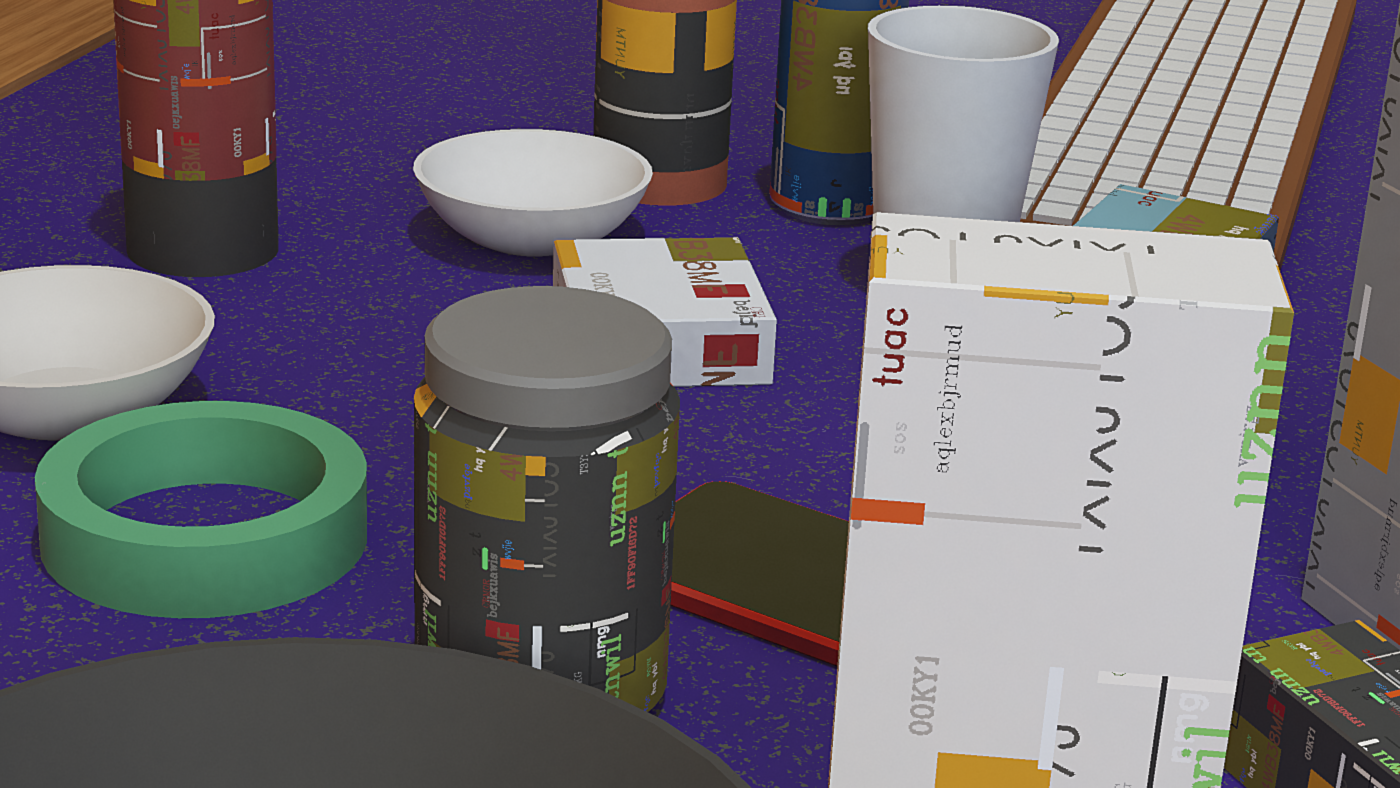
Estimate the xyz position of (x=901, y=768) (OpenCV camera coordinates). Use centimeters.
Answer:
(4.5, 8.4, 57.1)

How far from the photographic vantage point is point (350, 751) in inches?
25.72

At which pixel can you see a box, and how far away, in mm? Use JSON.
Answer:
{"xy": [686, 299], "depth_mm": 924}

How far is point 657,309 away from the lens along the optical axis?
0.915m

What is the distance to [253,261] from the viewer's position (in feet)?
3.284

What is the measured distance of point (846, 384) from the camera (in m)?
0.928

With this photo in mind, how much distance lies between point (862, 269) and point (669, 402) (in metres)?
0.361

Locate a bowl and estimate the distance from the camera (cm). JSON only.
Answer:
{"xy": [92, 343], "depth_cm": 90.6}

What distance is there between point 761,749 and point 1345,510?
20.0 cm

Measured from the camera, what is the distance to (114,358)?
35.51 inches

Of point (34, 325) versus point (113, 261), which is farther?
point (113, 261)

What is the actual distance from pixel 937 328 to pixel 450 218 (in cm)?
51.1

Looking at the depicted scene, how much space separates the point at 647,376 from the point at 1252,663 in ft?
0.595

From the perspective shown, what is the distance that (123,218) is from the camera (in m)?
1.045

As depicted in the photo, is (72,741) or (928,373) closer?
(928,373)

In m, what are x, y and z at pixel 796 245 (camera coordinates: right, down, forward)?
(0.040, -0.062, 1.052)

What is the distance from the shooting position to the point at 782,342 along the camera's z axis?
3.149 feet

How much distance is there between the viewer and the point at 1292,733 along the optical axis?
672mm
